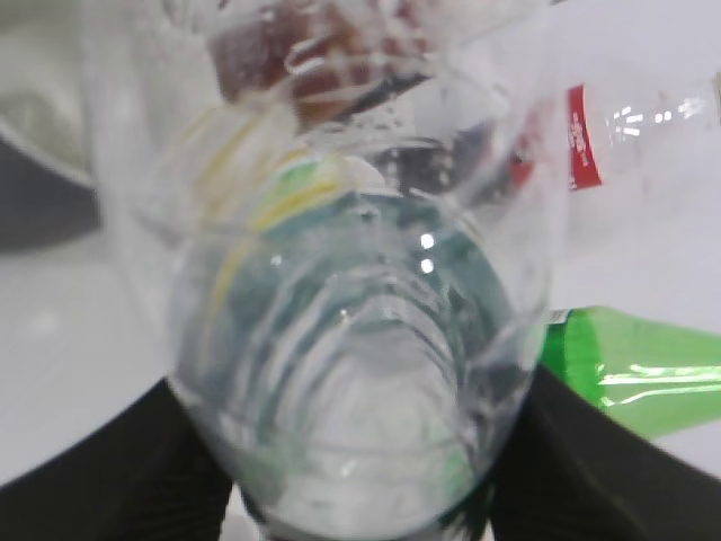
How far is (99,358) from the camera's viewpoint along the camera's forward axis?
17.3 cm

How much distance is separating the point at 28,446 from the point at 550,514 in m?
0.14

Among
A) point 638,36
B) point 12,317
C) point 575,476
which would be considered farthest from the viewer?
point 638,36

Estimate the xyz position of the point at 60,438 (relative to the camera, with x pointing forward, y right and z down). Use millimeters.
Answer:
(159, -87, 54)

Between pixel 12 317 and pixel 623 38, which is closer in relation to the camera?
pixel 12 317

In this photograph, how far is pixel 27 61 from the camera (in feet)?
0.59

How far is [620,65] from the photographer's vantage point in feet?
1.25

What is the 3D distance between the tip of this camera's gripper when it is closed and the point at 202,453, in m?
0.04

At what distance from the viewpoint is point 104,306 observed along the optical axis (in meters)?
0.18

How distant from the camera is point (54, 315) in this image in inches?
6.55

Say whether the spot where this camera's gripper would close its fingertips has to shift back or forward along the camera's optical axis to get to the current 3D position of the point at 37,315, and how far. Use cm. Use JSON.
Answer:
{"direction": "forward", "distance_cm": 4.2}

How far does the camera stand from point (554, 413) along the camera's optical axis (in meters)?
0.08

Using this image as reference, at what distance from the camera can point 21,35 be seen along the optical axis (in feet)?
0.59

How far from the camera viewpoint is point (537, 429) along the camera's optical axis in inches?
3.11

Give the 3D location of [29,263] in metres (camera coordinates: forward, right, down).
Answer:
(0.165, -0.099, 0.004)

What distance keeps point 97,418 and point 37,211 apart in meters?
0.07

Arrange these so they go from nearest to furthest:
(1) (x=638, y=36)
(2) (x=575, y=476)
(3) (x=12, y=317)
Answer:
(2) (x=575, y=476) → (3) (x=12, y=317) → (1) (x=638, y=36)

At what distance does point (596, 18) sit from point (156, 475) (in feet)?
1.37

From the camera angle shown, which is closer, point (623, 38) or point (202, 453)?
point (202, 453)

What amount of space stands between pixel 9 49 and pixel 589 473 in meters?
0.20

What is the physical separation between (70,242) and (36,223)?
0.036ft

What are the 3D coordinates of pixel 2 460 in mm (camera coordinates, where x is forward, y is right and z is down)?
(147, -95, 56)

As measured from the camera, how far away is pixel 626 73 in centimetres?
37.9

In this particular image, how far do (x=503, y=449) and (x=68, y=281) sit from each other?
14.1 centimetres

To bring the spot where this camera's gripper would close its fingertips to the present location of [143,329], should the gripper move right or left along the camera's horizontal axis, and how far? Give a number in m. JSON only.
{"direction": "left", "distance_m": 0.072}

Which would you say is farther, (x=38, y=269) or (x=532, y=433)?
(x=38, y=269)

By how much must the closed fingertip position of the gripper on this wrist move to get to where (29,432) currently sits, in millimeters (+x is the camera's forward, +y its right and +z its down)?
(33, -91, 25)
